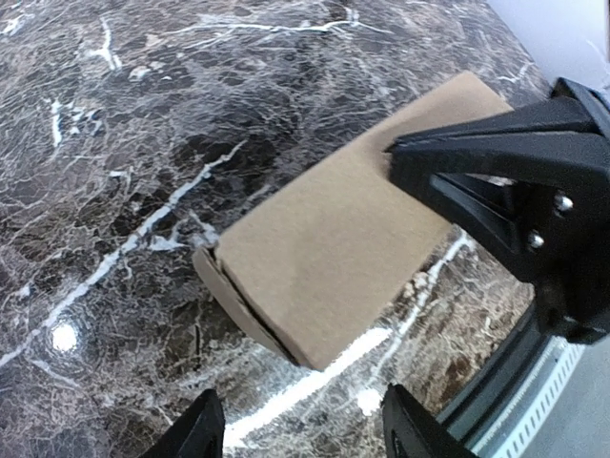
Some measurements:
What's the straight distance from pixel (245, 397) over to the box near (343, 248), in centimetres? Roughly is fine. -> Roughly 12 centimetres.
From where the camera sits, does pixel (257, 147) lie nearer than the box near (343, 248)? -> Nope.
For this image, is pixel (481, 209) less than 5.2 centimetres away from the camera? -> Nope.
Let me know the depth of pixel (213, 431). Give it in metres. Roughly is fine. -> Maybe 0.08 metres.
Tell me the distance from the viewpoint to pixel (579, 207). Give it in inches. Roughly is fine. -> 3 inches or so.
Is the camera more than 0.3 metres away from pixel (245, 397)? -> Nope.
